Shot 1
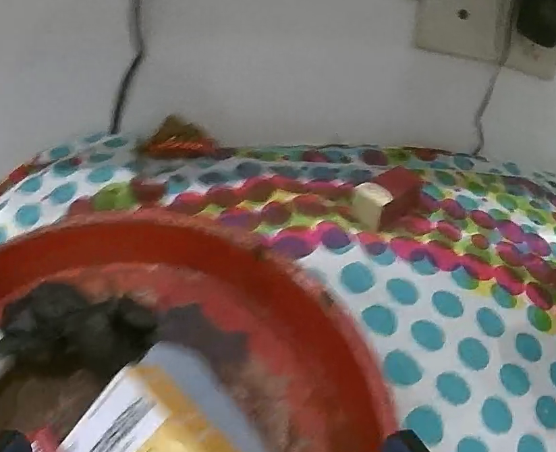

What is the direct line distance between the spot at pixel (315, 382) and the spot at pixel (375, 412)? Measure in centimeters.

They're about 5.5 centimetres apart.

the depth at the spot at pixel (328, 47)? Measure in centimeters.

About 36.9 centimetres from the camera.

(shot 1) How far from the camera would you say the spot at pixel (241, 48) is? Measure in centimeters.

The depth is 36.6 centimetres.

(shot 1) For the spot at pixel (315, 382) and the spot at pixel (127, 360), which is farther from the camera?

The farther one is the spot at pixel (315, 382).

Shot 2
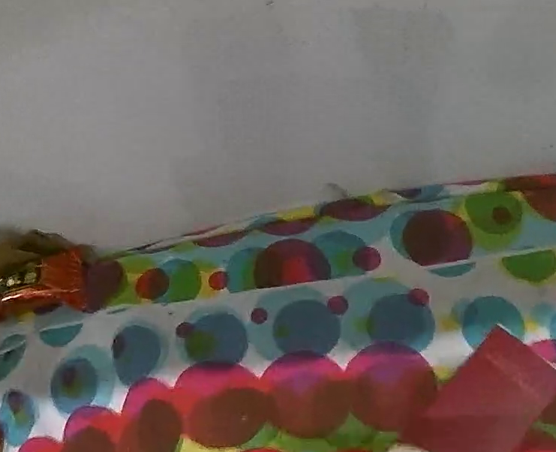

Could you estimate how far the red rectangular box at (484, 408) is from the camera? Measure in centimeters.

Roughly 11.2 centimetres from the viewpoint.

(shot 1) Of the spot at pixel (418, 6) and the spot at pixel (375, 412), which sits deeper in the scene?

That's the spot at pixel (418, 6).

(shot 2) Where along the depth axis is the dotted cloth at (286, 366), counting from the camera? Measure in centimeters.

Around 16.2 centimetres.

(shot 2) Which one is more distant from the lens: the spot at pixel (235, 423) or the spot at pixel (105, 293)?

That would be the spot at pixel (105, 293).

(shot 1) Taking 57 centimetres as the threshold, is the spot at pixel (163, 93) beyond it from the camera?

no

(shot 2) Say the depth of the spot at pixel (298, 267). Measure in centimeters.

I'd say 18.7 centimetres.

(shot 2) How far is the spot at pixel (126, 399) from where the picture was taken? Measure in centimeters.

Approximately 16.5 centimetres.

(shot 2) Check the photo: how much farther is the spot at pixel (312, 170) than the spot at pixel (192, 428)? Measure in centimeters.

About 4.2 centimetres.

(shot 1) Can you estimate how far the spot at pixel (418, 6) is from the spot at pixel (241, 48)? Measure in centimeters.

Around 17.2 centimetres.

